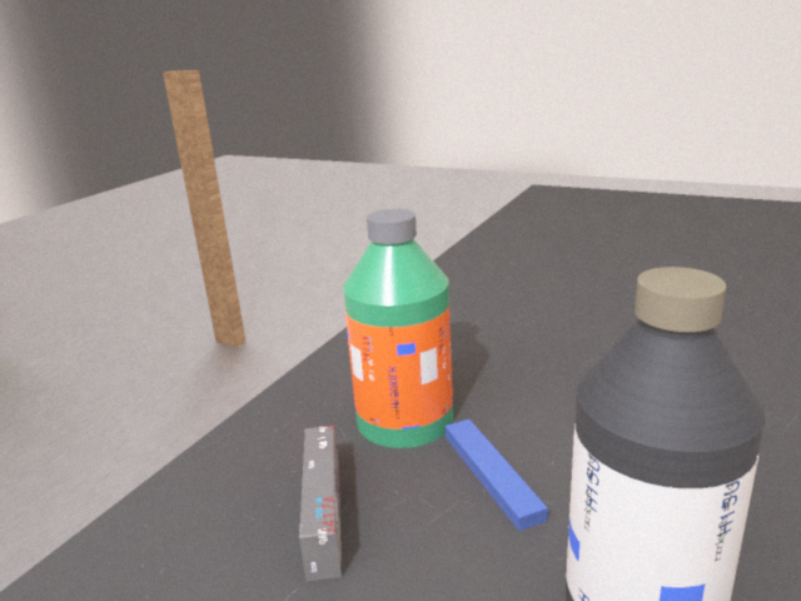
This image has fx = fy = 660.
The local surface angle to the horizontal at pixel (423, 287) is 55°.
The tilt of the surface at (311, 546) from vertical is 0°.
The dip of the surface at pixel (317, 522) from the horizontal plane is 0°.
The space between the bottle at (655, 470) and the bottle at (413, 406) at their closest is 5.1 in.
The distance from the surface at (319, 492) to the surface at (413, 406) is 3.6 in.
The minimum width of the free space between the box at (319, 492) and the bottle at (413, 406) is 1.2 in.
